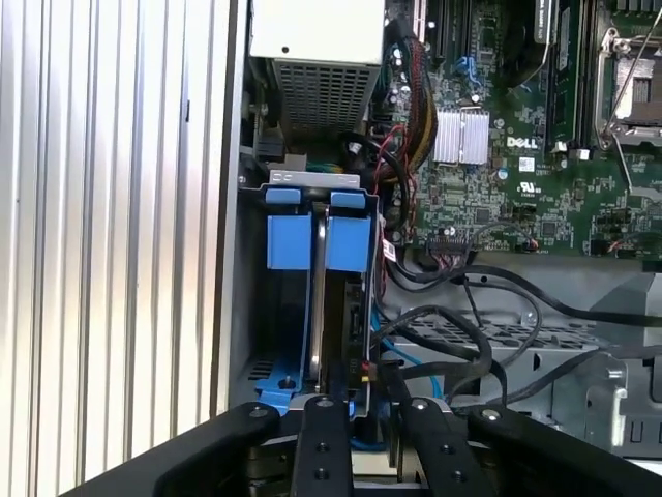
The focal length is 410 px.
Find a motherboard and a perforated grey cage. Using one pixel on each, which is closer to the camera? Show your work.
Motherboard: pixel (584, 199), depth: about 34.7 cm
Perforated grey cage: pixel (325, 97), depth: about 23.5 cm
Depths: 23.5 < 34.7
Closer: perforated grey cage
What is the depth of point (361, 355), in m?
0.206
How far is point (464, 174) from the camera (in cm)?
34.0
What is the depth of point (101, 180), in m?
0.343
